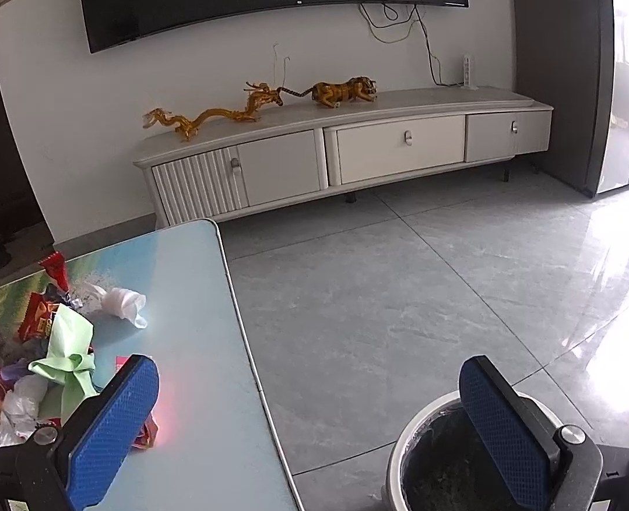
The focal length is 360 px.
Prompt: Could you check which is nearer to the camera, the spot at pixel (245, 375) or the grey tall cabinet at (577, 37)? Use a full sentence.
Response: Comparing the spot at pixel (245, 375) with the grey tall cabinet at (577, 37), the nearer to the camera is the spot at pixel (245, 375).

Prompt: Could you check which is nearer to the camera, the spot at pixel (205, 461) or the black liner at (461, 492)? Use a full sentence.
Response: Comparing the spot at pixel (205, 461) with the black liner at (461, 492), the nearer to the camera is the spot at pixel (205, 461).

Prompt: Could you check which is nearer to the camera, the spot at pixel (242, 385) or the spot at pixel (520, 126)? Use a full sentence.
Response: Comparing the spot at pixel (242, 385) with the spot at pixel (520, 126), the nearer to the camera is the spot at pixel (242, 385).

Prompt: Could you check which is nearer to the camera, the spot at pixel (16, 204) or the spot at pixel (542, 83)? Use a full sentence.
Response: Comparing the spot at pixel (16, 204) with the spot at pixel (542, 83), the nearer to the camera is the spot at pixel (542, 83).

Prompt: depth of the spot at pixel (517, 335)
Use a full sentence.
Response: The camera's distance to the spot at pixel (517, 335) comes out to 81.8 cm.

